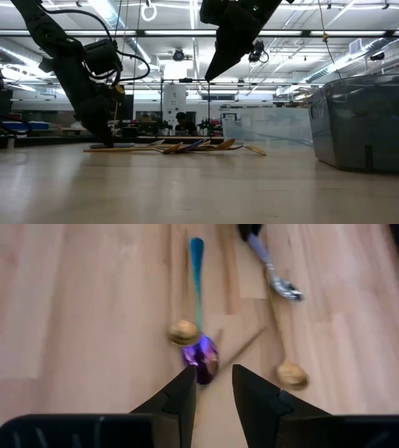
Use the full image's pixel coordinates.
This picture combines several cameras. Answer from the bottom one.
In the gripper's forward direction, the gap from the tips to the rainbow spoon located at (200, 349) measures 112 millimetres.
